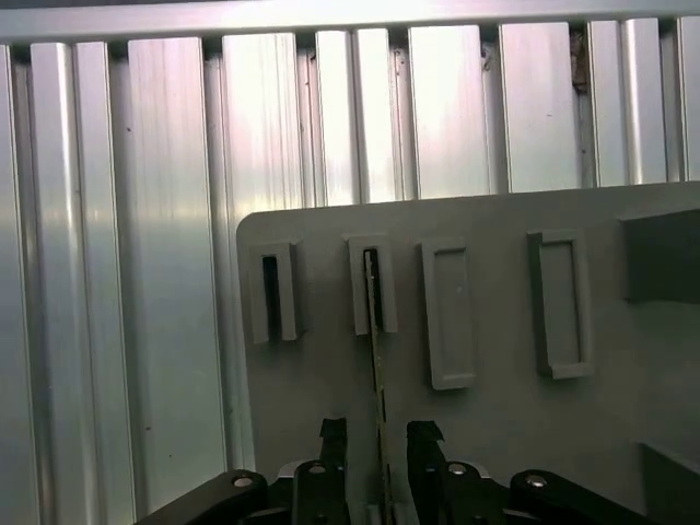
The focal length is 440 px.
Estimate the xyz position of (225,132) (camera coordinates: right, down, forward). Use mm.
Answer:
(-52, -58, 185)

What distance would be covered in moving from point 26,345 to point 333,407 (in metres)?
0.131

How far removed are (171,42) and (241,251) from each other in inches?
3.78

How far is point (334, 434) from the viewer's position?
5.44 inches

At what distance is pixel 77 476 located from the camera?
18.0cm

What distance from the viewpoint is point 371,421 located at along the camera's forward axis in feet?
0.577

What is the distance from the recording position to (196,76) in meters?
0.183

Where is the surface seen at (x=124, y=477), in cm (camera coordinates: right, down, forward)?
(-9.5, 8.8, 18.1)

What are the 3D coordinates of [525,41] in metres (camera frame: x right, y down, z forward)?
(0.077, -0.099, 0.187)

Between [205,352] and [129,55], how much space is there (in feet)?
0.428

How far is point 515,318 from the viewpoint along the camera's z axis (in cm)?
17.7

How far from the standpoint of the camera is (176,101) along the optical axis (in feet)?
0.601

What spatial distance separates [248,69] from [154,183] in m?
0.063

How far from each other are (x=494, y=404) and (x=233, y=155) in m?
0.151

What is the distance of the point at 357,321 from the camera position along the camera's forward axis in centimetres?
16.8

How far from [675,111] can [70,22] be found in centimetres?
26.6

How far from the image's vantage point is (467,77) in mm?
187

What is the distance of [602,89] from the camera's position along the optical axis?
0.619ft
